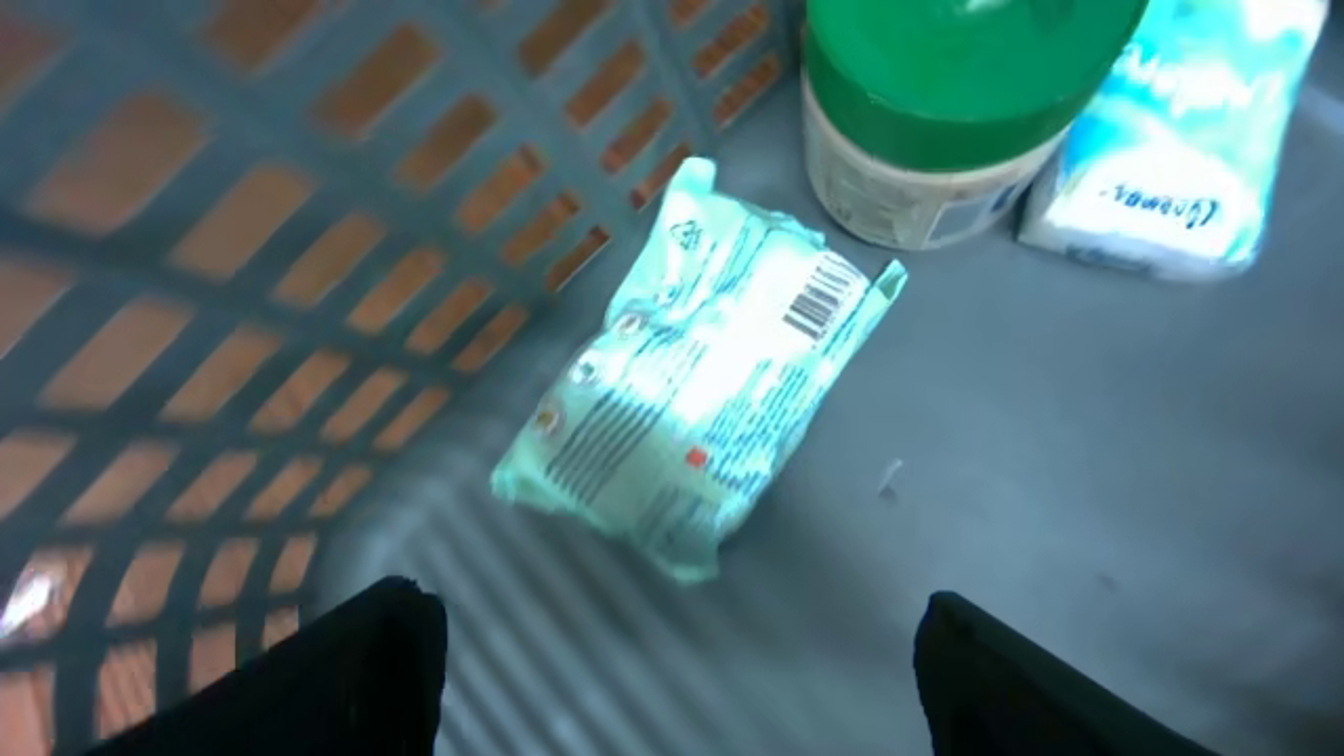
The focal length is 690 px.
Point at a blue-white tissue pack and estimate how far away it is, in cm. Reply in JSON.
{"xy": [1166, 156], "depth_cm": 17.8}
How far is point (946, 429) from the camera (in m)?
0.207
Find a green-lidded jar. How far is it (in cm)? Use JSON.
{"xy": [956, 106], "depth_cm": 13.9}
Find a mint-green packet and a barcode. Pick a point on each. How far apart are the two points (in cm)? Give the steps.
Mint-green packet: at (704, 389), depth ≈ 19.8 cm
Barcode: at (817, 307), depth ≈ 19.9 cm
Difference in the image plane ≈ 4.1 cm
Depth difference = 19.9 − 19.8 = 0.1 cm
Distance = √(difference in the image plane² + depth difference²) = √(4.1² + 0.1²) = 4.1 cm
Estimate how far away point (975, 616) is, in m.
0.083
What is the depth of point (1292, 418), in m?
0.189
